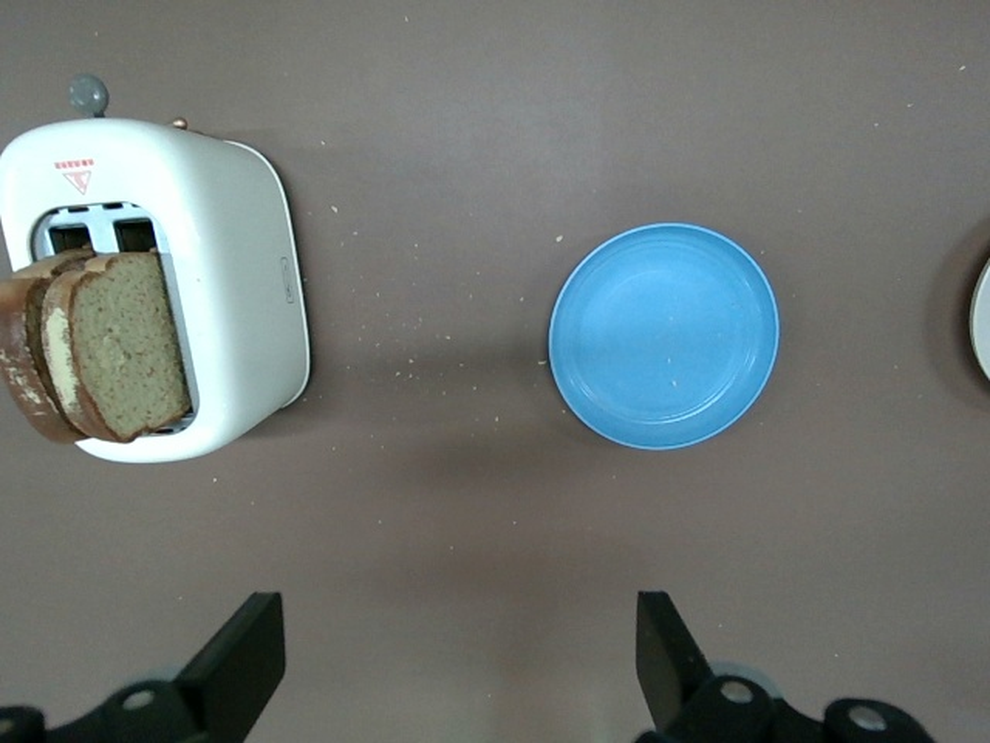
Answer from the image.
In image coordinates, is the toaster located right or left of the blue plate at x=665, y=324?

Left

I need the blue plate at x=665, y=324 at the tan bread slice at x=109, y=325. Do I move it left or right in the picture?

Left

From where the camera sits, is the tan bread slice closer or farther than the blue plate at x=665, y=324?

Closer

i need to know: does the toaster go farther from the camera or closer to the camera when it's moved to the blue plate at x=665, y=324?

Farther

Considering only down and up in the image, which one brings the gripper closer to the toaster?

Up

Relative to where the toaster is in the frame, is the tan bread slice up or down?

Down

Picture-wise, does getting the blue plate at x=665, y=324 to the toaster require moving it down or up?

Up

